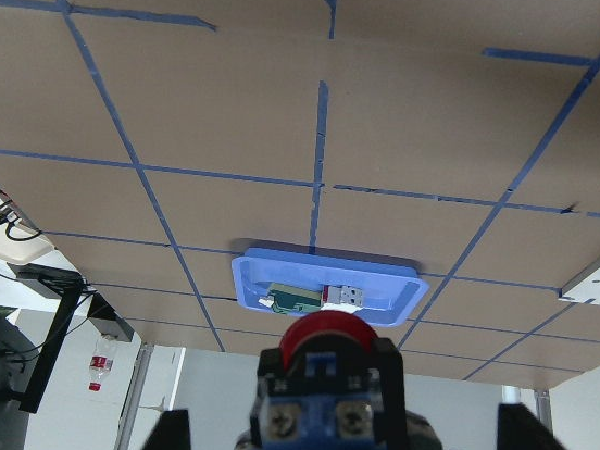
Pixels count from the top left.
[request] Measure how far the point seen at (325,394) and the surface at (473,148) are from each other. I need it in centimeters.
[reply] 46.3
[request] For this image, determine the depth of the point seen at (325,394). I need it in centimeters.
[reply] 14.7
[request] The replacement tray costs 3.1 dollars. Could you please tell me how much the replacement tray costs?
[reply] 3.1 dollars
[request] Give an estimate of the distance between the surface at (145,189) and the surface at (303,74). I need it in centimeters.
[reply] 33.4
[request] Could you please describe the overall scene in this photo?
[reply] A brown work surface is marked into sections with strips of blue tape, and a blue tray holding a few small items sits near its edge. Part of a gripper with a rounded red piece is blurred in the foreground. Beyond the surface there is a pale floor with a clear bottle, some cables and dark equipment.
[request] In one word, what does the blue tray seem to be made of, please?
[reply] Plastic
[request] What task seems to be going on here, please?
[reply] The gripper seems to be positioned to handle the small items in the tray.
